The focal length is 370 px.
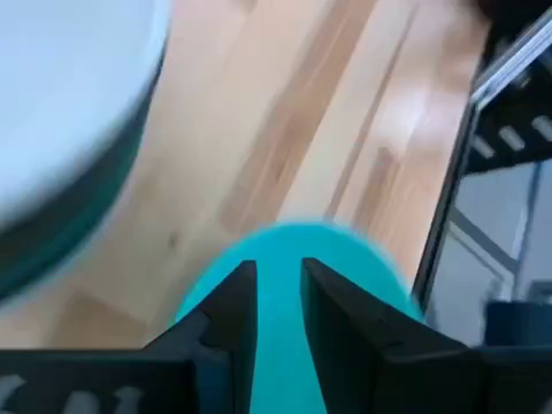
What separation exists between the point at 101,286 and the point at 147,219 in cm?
4.6

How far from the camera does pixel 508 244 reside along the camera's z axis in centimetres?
183.8

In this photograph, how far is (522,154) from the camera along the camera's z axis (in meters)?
0.562

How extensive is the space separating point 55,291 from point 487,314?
3.375 feet

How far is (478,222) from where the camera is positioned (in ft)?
5.725

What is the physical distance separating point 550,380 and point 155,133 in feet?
0.724

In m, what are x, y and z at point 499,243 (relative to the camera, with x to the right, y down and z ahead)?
(1.022, 0.167, 1.797)

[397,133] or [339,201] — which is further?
[397,133]

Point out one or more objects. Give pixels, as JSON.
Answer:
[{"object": "dark bowl", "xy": [90, 219]}]

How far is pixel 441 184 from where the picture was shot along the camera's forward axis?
36.3 centimetres

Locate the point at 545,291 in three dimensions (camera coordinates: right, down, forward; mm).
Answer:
(767, 242, 1126)

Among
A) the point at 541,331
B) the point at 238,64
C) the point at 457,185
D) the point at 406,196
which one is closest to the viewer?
the point at 238,64

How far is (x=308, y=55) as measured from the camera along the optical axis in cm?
30.0

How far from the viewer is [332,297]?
0.079m

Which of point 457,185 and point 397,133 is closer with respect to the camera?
point 397,133

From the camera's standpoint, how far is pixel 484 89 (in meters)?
0.407

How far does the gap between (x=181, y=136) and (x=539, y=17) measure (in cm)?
38.4

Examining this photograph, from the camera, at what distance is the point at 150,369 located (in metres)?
0.034
